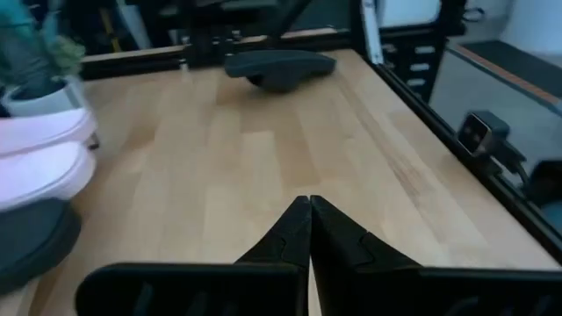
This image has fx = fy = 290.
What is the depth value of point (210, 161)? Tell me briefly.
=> 40.3 cm.
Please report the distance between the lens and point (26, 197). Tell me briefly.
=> The depth is 26.4 cm.
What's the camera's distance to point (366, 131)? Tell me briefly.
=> Depth: 43.3 cm.
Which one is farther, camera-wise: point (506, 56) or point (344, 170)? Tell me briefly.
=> The more distant is point (506, 56).
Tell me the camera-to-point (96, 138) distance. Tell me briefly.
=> 45.4 cm or so.
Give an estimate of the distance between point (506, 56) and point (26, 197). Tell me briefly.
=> Close to 367.3 cm.
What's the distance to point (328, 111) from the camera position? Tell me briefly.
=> Point (328, 111) sits about 48.7 cm away.
